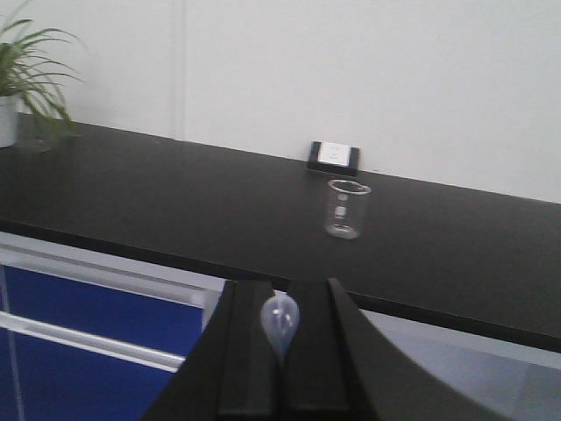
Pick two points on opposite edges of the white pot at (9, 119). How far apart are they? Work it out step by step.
Actual size ≈ 12.3 cm
Edge pixels: (9, 96), (9, 146)
Size in pixels = 146 - 96 = 50 px
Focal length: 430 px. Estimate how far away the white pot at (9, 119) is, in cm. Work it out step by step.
Distance = focal length × actual size / size in pixels = 430 × 12.3 / 50 = 105.8 cm
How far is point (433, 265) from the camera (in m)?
0.74
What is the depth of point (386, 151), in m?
1.31
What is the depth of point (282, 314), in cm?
10.0
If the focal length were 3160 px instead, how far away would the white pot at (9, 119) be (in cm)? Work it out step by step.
Distance = focal length × actual size / size in pixels = 3160 × 12.3 / 50 = 777.4 cm
